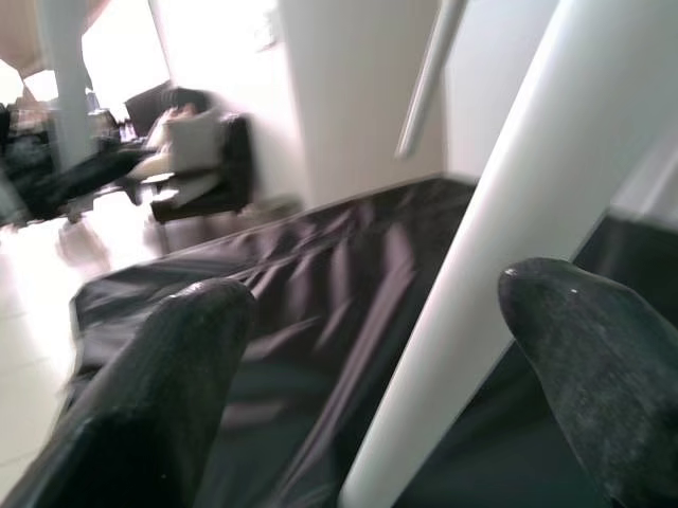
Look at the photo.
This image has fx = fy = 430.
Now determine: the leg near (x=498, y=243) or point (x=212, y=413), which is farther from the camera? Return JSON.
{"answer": "leg near (x=498, y=243)"}
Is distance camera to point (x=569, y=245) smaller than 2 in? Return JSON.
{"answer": false}
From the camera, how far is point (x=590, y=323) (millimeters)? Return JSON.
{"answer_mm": 69}
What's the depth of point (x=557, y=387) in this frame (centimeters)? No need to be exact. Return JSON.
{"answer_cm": 8}
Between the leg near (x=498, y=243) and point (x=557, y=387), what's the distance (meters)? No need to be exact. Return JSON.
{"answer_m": 0.04}
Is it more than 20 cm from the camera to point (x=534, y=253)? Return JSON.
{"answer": false}
